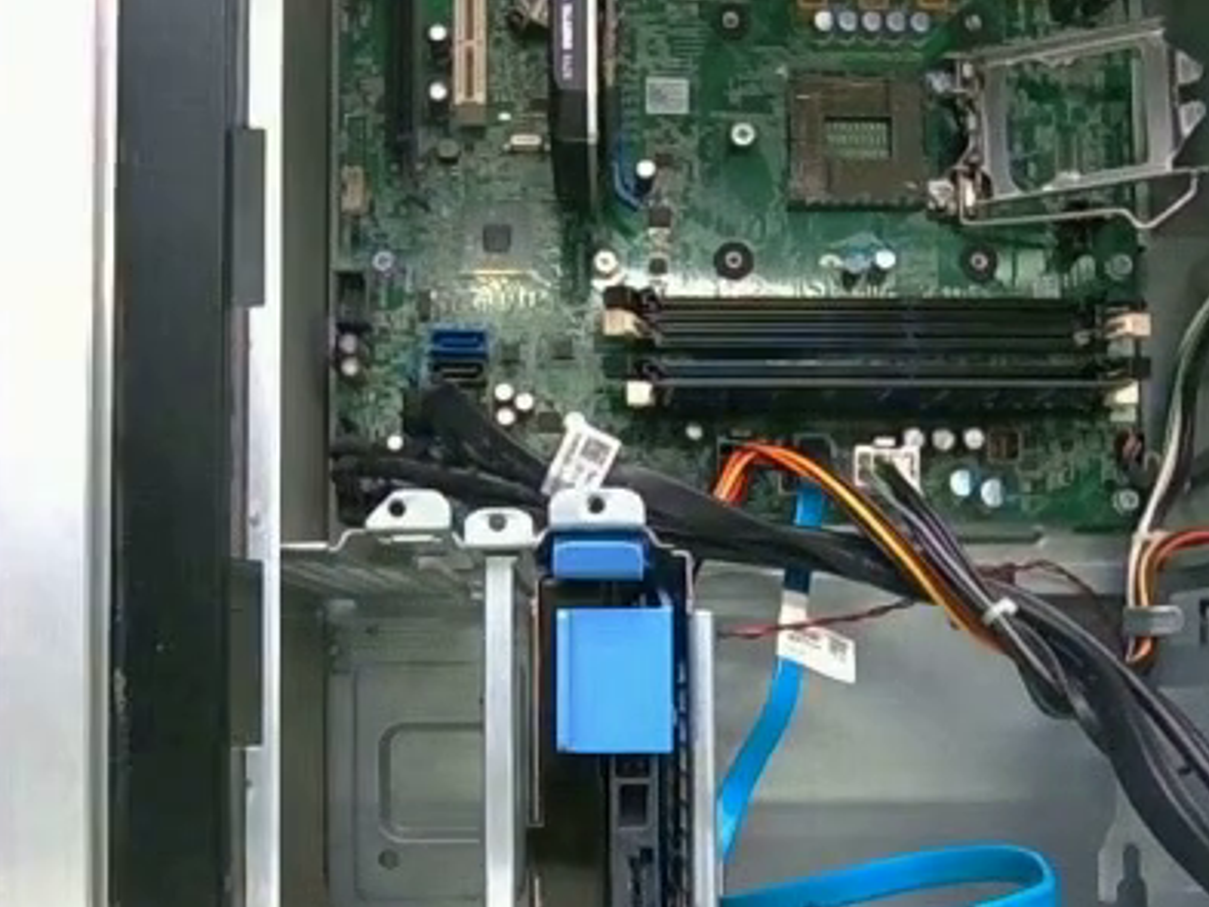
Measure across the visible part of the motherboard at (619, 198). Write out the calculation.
True span ≈ 23.8 cm
Endpoints: (335, 196), (1141, 203)
Span in the image = √((1141 - 335)² + (203 - 196)²) = 806 px
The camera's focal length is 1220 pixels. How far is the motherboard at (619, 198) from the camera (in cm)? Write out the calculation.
Depth = focal length · true span / span in the image = 1220 · 23.8 / 806 = 36.0 cm
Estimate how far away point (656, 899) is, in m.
0.227
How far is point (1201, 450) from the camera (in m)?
0.378
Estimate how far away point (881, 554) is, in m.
0.321
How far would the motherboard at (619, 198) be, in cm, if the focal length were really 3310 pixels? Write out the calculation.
Depth = focal length · true span / span in the image = 3310 · 23.8 / 806 = 97.7 cm
